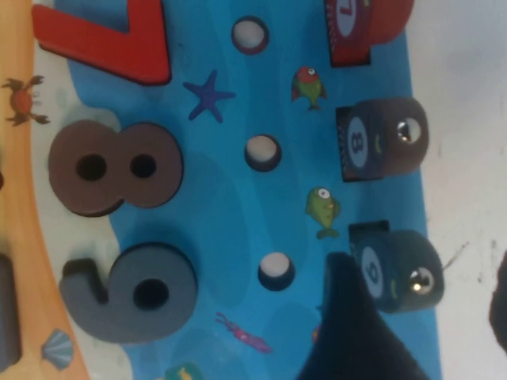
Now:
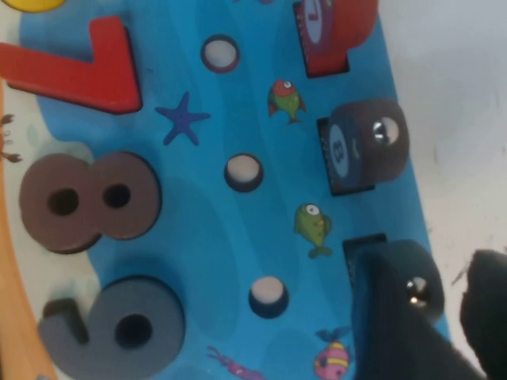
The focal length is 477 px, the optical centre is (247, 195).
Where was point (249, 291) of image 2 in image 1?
[259, 265]
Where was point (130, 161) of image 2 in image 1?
[157, 133]
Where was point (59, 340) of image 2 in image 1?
[79, 298]
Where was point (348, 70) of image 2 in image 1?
[369, 63]
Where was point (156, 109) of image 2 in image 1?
[184, 84]
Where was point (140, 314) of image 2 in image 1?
[158, 279]
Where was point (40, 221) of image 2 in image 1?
[67, 184]
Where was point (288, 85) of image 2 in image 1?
[312, 72]
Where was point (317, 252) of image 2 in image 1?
[324, 233]
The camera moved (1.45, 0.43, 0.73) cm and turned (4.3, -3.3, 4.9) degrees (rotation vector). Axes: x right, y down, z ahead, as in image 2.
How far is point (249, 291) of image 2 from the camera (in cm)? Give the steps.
Match in image 1: (259, 265)
Lens distortion: small
Corrected for the turn = (259, 265) rotated by (-4.3, 3.3, -4.9) degrees = (294, 300)
Shift in x = 294 - 249 = 45 px
Pixels from centre = 294 - 247 = 47 px
Depth = (focal length * move right - pixels from centre * move ahead) / shift = (477 * 1.45 - 47 * 0.73) / 45 = (691.65 - 34.31) / 45 = 657.34 / 45 = 14.6 cm
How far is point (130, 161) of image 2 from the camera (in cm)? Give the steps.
Match in image 1: (157, 133)
Lens distortion: small
Corrected for the turn = (157, 133) rotated by (-4.3, 3.3, -4.9) degrees = (182, 176)
Shift in x = 182 - 130 = 52 px
Pixels from centre = 182 - 247 = -65 px
Depth = (focal length * move right - pixels from centre * move ahead) / shift = (477 * 1.45 - (-65) * 0.73) / 52 = (691.65 - (-47.45)) / 52 = 739.1 / 52 = 14.2 cm
